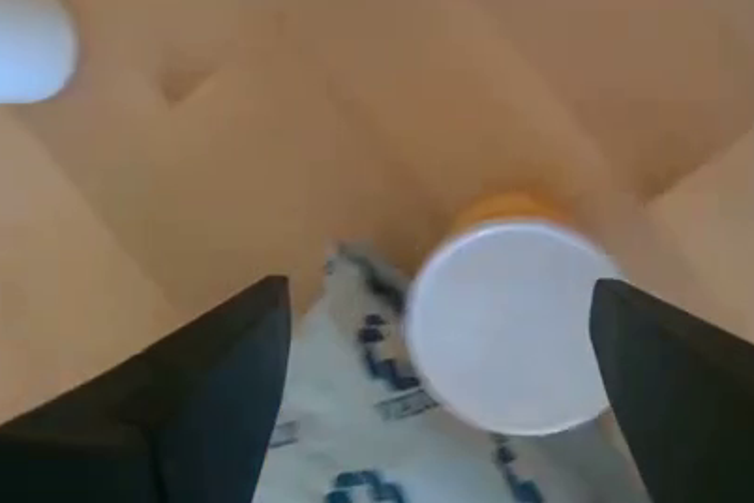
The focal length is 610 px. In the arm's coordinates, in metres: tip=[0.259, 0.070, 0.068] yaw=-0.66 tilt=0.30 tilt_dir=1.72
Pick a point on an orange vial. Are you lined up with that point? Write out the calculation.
Orange vial: pixel (509, 325)
Going straight down, the gripper lands at: (451, 288)
Gap right in the picture ~ 0.011 m
Gap up in the picture ~ -0.007 m
Picture right, in the arm's axes = (cos(yaw), sin(yaw)) = (cos(-0.66), sin(-0.66)) = (0.790, -0.613)
Picture up, in the arm's axes = (-sin(yaw), cos(yaw)) = (0.613, 0.790)
Move = gap right * picture right + gap up * picture up = 0.011 * (0.790, -0.613) + (-0.007) * (0.613, 0.790) = (0.004, -0.012) m
New position = tip + move = (0.259, 0.070) + (0.004, -0.012) = (0.263, 0.058) m
Distance to move = sqrt(0.004**2 + (-0.012)**2) = 0.013 m
Lined up (within 0.02 m)? 0.013 < 0.02, so yes
